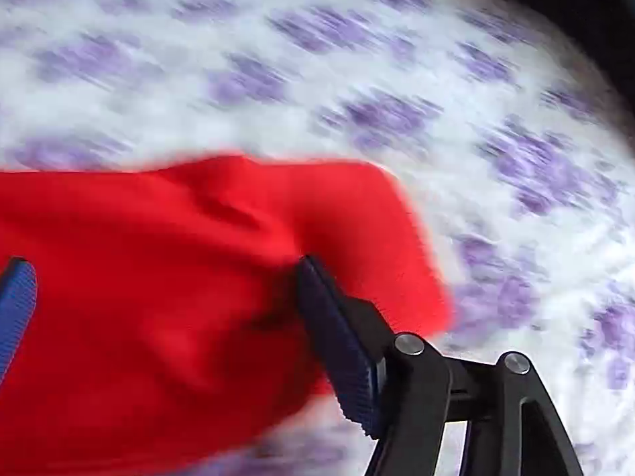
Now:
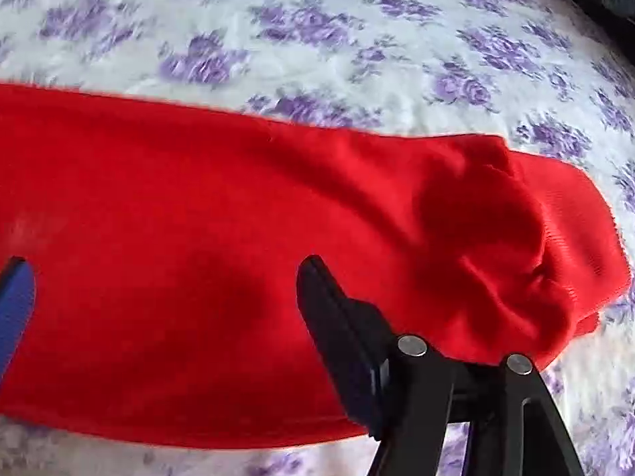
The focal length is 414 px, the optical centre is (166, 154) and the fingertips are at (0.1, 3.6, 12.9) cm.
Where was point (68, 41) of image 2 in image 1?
out of view
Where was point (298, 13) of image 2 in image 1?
[83, 47]
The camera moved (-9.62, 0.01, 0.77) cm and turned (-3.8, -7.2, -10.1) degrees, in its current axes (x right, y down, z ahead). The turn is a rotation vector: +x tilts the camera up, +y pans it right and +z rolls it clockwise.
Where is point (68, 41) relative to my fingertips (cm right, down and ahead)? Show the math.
In image 1: out of view, so can't triangulate
Estimated depth ≈ 26.5 cm
Right of the camera ≈ -6.6 cm
Down from the camera ≈ -7.5 cm
From the fingertips = (right, down, depth) - fingertips = (-6.6, -7.5, 26.5) - (0.1, 3.6, 12.9) = (-6.7, -11.1, 13.6) cm
Is that point where the fingertips would close? no
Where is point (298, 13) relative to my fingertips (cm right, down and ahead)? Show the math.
In image 1: (83, 47)
Lens distortion: too large to triangulate
Estimated depth ≈ 26.3 cm
Right of the camera ≈ 9.0 cm
Down from the camera ≈ -9.7 cm
From the fingertips = (right, down, depth) - fingertips = (9.0, -9.7, 26.3) - (0.1, 3.6, 12.9) = (8.9, -13.3, 13.4) cm
Is that point where the fingertips would close? no
